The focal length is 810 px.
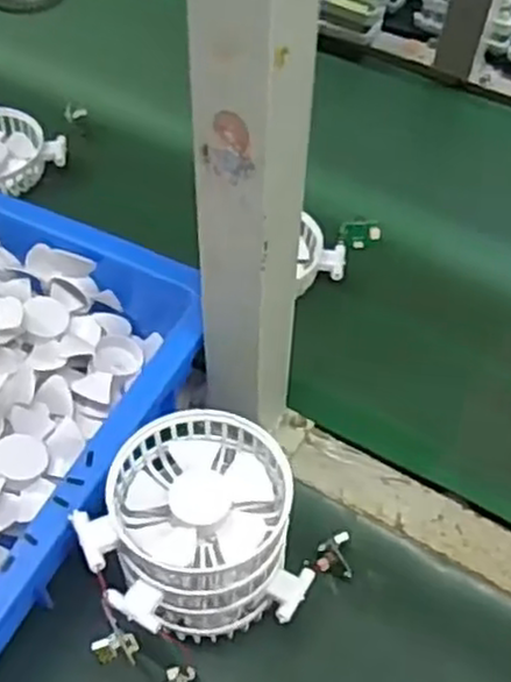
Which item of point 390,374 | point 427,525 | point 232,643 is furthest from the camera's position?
point 390,374

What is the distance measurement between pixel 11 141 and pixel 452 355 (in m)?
0.396

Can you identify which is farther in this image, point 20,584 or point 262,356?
point 262,356

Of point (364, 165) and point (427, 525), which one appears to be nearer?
point (427, 525)

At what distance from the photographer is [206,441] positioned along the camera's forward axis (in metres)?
0.433

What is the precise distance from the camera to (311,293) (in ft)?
1.939

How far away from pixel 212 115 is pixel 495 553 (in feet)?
1.004

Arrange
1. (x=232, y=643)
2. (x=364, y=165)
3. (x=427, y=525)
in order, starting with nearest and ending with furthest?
(x=232, y=643), (x=427, y=525), (x=364, y=165)

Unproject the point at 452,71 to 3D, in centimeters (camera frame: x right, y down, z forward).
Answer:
(17.8, -24.4, 76.1)

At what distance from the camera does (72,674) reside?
43.1cm

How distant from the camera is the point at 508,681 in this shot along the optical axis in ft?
1.420

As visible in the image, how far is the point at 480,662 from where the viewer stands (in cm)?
43.8

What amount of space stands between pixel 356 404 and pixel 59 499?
21.8 cm

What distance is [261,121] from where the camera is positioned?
1.097 ft

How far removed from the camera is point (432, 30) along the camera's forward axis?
0.789 metres

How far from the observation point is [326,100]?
782 millimetres

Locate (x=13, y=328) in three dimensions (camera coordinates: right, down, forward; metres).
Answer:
(-0.148, -0.007, 0.494)

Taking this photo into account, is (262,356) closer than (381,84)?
Yes

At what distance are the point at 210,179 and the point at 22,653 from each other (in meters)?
0.274

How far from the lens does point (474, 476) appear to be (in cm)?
51.6

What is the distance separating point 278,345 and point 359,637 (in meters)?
0.169

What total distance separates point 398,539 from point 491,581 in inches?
2.29

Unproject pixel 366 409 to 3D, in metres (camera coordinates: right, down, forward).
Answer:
(0.074, 0.046, 0.543)
